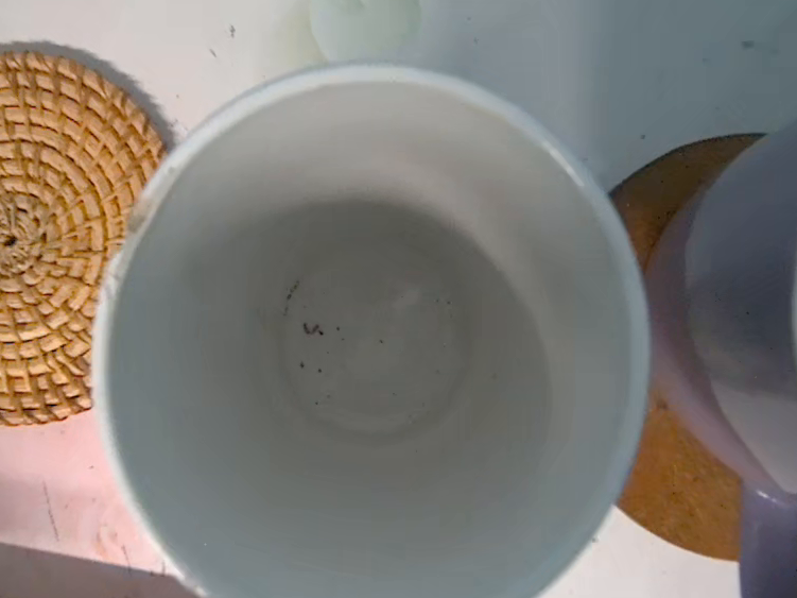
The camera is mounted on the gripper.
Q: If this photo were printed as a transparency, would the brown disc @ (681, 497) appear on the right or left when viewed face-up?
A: right
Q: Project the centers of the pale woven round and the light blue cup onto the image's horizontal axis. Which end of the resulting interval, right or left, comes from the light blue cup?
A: right
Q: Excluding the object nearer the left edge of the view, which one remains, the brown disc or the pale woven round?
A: the brown disc
